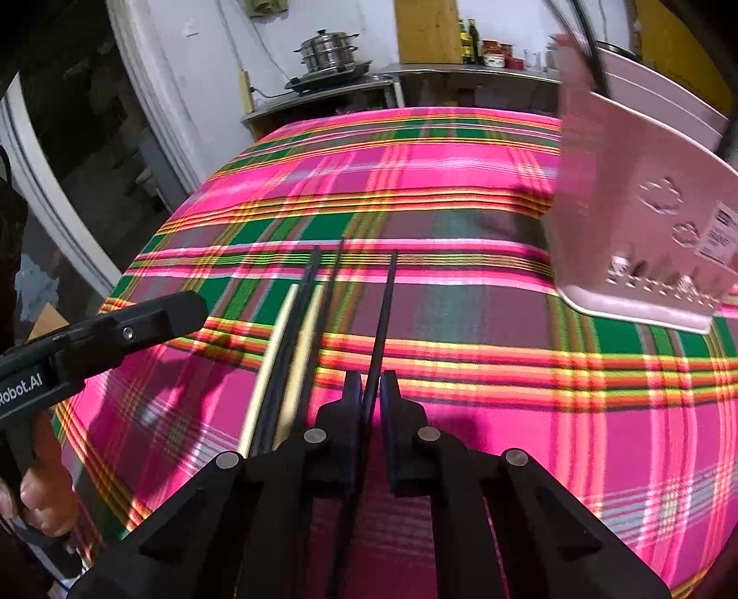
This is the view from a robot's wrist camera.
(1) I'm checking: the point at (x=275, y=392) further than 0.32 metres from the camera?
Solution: No.
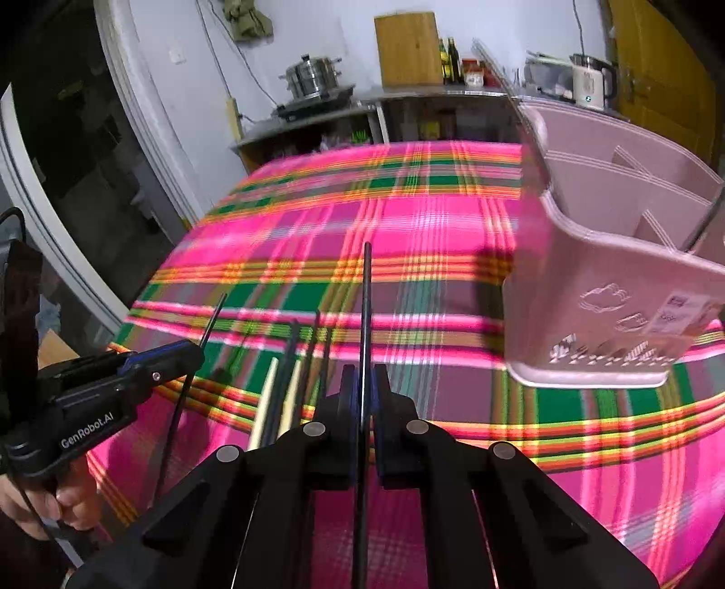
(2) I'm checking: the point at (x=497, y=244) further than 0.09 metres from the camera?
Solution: Yes.
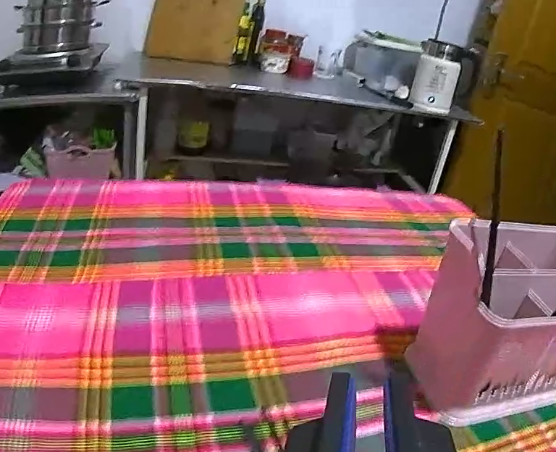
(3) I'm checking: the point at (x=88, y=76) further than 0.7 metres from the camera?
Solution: Yes.
